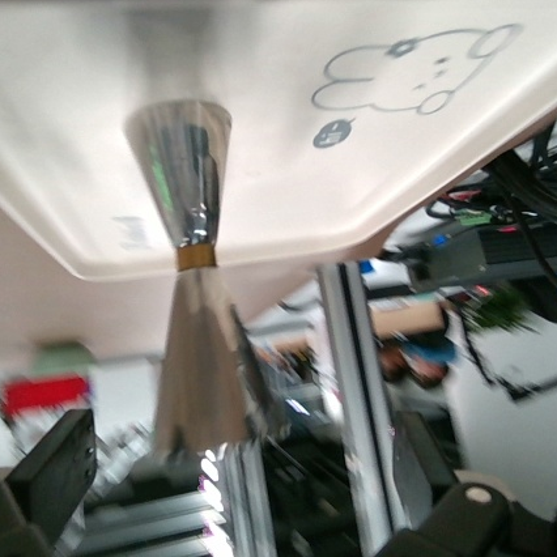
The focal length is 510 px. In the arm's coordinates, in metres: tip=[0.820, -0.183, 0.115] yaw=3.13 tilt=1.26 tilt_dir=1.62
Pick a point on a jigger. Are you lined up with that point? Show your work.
Jigger: at (215, 399)
Going straight down, the gripper lands at: (215, 272)
Gap right in the picture ≈ -0.004 m
Gap up in the picture ≈ 0.018 m (measured parallel to the ground, though from here the point appears below the landing spot)
Picture right, in the arm's axes = (cos(yaw), sin(yaw)) = (cos(3.13), sin(3.13)) = (-1.000, 0.012)
Picture up, in the arm's axes = (-sin(yaw), cos(yaw)) = (-0.012, -1.000)
Move = gap right × picture right + gap up × picture up = -0.004 × (-1.000, 0.012) + 0.018 × (-0.012, -1.000) = (0.004, -0.018) m
New position = tip + move = (0.820, -0.183) + (0.004, -0.018) = (0.824, -0.201) m
Length of the move = √(0.004² + (-0.018)²) = 0.018 m
Lined up (within 0.02 m)? 0.018 < 0.02, so yes
